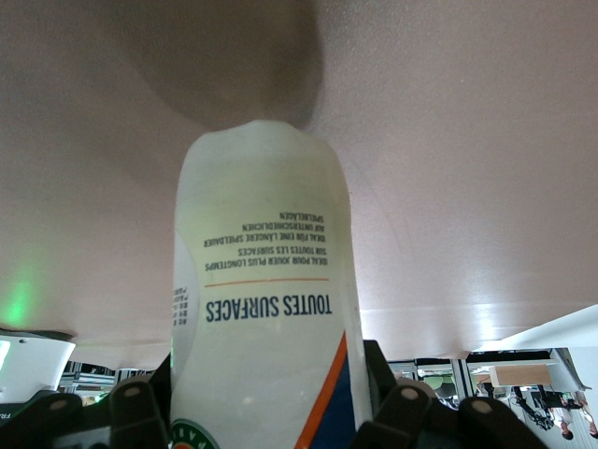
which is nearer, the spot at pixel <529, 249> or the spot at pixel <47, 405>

spot at pixel <47, 405>

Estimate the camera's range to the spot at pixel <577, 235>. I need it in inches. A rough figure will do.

13

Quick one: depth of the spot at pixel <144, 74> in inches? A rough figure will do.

6

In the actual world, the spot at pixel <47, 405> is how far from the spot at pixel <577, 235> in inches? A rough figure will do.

16

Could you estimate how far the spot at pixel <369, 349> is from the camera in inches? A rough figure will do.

6

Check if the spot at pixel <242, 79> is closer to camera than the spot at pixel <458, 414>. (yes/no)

No.

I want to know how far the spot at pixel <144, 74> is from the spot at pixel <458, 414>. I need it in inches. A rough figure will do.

7

